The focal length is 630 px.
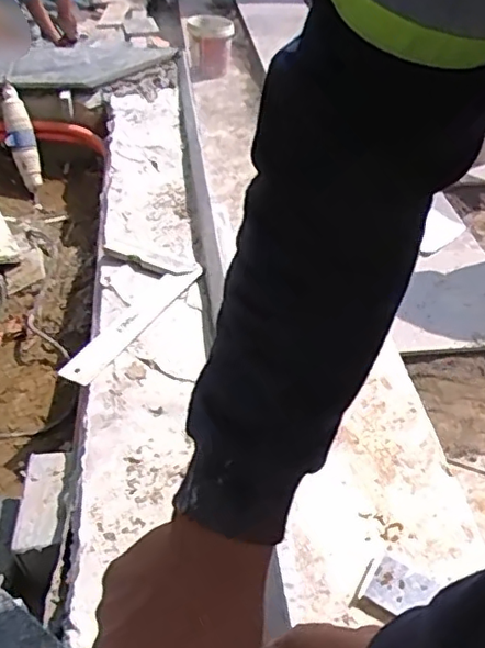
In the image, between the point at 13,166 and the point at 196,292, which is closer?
the point at 196,292

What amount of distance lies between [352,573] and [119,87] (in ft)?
3.69

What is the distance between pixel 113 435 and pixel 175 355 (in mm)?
132

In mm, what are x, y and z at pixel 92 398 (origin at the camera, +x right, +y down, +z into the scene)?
(-164, 82, 696)

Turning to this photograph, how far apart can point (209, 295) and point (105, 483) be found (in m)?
0.31

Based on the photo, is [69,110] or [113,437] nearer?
[113,437]

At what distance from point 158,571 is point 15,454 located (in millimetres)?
511

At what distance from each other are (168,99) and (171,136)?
178 mm

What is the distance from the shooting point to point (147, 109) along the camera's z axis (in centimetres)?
136.6

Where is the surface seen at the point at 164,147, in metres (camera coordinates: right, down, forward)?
(-0.147, -0.330, 1.215)

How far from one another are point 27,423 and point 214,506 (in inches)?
22.91

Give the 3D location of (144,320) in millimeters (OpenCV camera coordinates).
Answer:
(-122, -4, 796)

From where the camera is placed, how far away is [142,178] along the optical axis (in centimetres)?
113.7

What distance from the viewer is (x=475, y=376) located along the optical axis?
2.13m

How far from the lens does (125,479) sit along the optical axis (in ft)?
2.01

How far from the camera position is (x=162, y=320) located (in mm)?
799

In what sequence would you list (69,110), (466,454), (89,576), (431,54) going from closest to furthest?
(431,54) < (89,576) < (69,110) < (466,454)

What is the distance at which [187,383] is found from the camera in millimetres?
713

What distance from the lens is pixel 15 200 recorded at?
142.1 centimetres

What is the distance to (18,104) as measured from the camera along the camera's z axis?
1.40 metres

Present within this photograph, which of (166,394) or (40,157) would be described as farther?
(40,157)

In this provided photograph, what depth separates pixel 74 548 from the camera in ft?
1.85

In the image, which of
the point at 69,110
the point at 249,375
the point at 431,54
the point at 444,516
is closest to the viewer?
the point at 431,54
